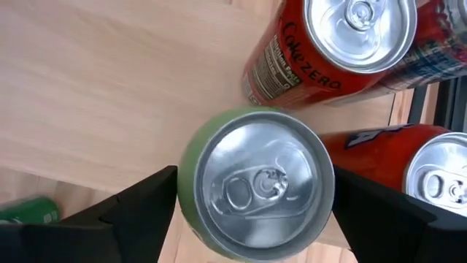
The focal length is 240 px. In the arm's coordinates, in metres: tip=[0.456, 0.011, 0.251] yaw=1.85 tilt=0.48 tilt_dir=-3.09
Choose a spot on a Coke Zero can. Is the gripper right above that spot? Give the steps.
Coke Zero can: at (328, 44)
Going straight down, the gripper lands at: (254, 172)
Offset right in the image ≈ 0.034 m
Offset up in the image ≈ 0.060 m
Image right, in the arm's axes = (cos(yaw), sin(yaw)) = (cos(1.85), sin(1.85)) = (-0.276, 0.961)
Image up, in the arm's axes = (-sin(yaw), cos(yaw)) = (-0.961, -0.276)
Move = offset right · image right + offset up · image up = 0.034 · (-0.276, 0.961) + 0.060 · (-0.961, -0.276) = (-0.067, 0.016) m
Goal = tip + move = (0.456, 0.011) + (-0.067, 0.016) = (0.389, 0.027) m
Distance to move = √((-0.067)² + 0.016²) = 0.069 m
Lined up (within 0.02 m)? 0.069 ≥ 0.02, so no
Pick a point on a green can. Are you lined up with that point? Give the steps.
Green can: at (255, 183)
Going straight down, the gripper lands at: (254, 172)
Offset right in the image ≈ -0.005 m
Offset up in the image ≈ -0.003 m
Image right, in the arm's axes = (cos(yaw), sin(yaw)) = (cos(1.85), sin(1.85)) = (-0.276, 0.961)
Image up, in the arm's axes = (-sin(yaw), cos(yaw)) = (-0.961, -0.276)
Move = offset right · image right + offset up · image up = -0.005 · (-0.276, 0.961) + (-0.003) · (-0.961, -0.276) = (0.004, -0.004) m
Goal = tip + move = (0.456, 0.011) + (0.004, -0.004) = (0.460, 0.007) m
Distance to move = √(0.004² + (-0.004)²) = 0.006 m
Lined up (within 0.02 m)? 0.006 < 0.02, so yes
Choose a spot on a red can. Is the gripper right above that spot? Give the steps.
Red can: at (430, 175)
Going straight down, the gripper lands at: (254, 172)
Offset right in the image ≈ 0.086 m
Offset up in the image ≈ -0.003 m
Image right, in the arm's axes = (cos(yaw), sin(yaw)) = (cos(1.85), sin(1.85)) = (-0.276, 0.961)
Image up, in the arm's axes = (-sin(yaw), cos(yaw)) = (-0.961, -0.276)
Move = offset right · image right + offset up · image up = 0.086 · (-0.276, 0.961) + (-0.003) · (-0.961, -0.276) = (-0.021, 0.083) m
Goal = tip + move = (0.456, 0.011) + (-0.021, 0.083) = (0.435, 0.094) m
Distance to move = √((-0.021)² + 0.083²) = 0.086 m
Lined up (within 0.02 m)? 0.086 ≥ 0.02, so no
